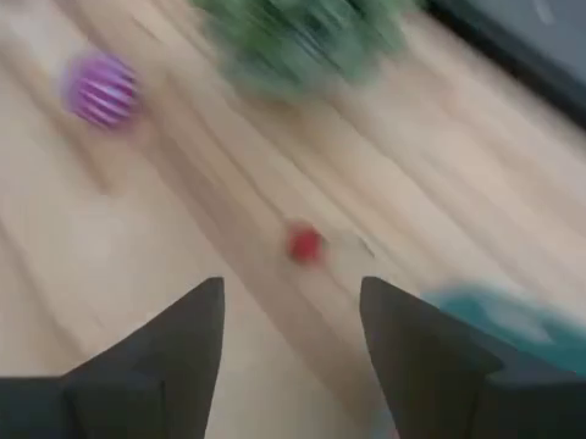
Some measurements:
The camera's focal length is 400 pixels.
Depth comparison of pixel <462, 244> and pixel <253, 40>: the farther is pixel <462, 244>.
Looking at pixel <272, 24> and pixel <162, 168>, the camera sits closer to pixel <272, 24>.
In this image, the depth of pixel <266, 185> is roughly 12 inches.
The camera sees pixel <274, 157> at a depth of 12 inches.
Pixel <89, 176> sits 11 inches from the camera.
